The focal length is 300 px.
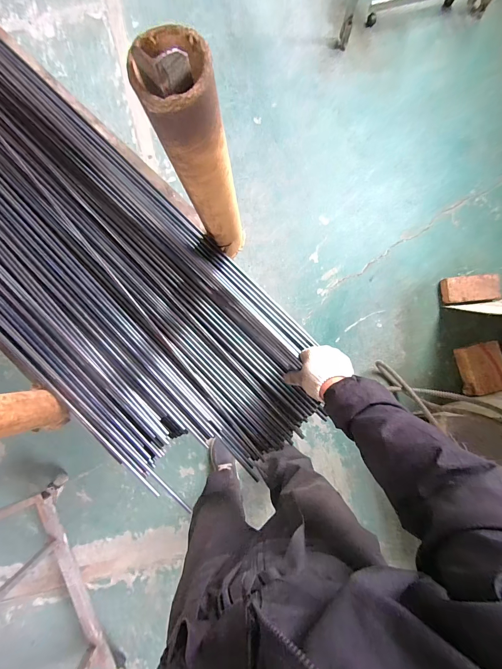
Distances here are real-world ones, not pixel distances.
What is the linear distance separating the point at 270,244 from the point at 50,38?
60.47 inches

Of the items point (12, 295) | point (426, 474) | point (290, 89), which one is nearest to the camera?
point (426, 474)

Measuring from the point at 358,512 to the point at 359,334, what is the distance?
0.745 m

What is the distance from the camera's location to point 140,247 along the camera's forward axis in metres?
0.756

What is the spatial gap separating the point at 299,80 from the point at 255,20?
43.1cm

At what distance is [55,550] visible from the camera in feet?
3.704

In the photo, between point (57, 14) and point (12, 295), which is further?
point (57, 14)

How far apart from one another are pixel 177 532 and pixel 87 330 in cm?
102.4

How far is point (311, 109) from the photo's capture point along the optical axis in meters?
1.449

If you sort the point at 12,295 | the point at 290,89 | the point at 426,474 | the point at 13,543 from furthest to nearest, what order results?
1. the point at 290,89
2. the point at 13,543
3. the point at 12,295
4. the point at 426,474

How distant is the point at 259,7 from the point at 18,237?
1757 mm

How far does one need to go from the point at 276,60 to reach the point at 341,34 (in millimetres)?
323

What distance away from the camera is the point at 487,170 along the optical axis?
1.399 metres

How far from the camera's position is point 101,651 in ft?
3.647

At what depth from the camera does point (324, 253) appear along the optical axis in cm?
138.3

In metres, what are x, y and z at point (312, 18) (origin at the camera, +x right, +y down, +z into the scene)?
(0.305, -1.573, 1.506)

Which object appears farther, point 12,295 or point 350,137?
point 350,137

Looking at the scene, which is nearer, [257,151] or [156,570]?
[156,570]

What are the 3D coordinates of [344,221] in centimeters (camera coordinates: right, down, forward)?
(42.7, -52.0, 139.0)

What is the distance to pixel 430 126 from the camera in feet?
4.712

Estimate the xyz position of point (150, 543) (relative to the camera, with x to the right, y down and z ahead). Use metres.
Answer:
(-0.425, 0.887, 1.285)

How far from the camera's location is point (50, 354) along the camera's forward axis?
722 mm

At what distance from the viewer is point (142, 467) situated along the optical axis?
69.5cm
